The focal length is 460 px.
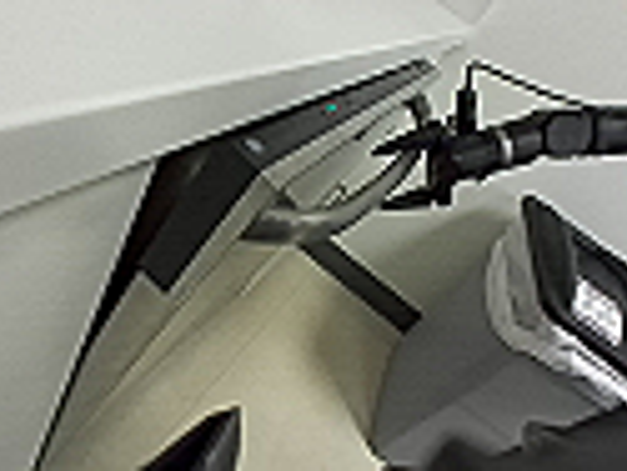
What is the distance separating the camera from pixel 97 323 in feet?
1.319

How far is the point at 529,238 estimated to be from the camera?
1034 mm

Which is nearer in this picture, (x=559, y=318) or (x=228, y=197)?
(x=228, y=197)

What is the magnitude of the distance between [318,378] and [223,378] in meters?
0.292

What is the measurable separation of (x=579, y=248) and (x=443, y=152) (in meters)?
0.777

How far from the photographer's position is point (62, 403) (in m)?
0.498

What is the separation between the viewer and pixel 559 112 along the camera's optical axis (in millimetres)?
581

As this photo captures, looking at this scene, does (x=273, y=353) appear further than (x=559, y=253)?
Yes

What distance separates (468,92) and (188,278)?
0.476 metres

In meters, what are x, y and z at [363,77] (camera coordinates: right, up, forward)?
(0.052, 0.166, 0.478)

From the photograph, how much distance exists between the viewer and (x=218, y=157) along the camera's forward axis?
11.27 inches

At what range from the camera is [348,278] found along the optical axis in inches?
64.08

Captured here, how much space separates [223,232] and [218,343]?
0.958 m

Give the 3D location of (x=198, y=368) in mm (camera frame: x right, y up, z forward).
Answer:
(-284, -328, 1117)

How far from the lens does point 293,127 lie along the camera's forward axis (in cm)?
34.2

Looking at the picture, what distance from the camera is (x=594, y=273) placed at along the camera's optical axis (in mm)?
1084

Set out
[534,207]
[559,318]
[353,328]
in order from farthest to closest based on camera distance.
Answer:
[353,328], [534,207], [559,318]
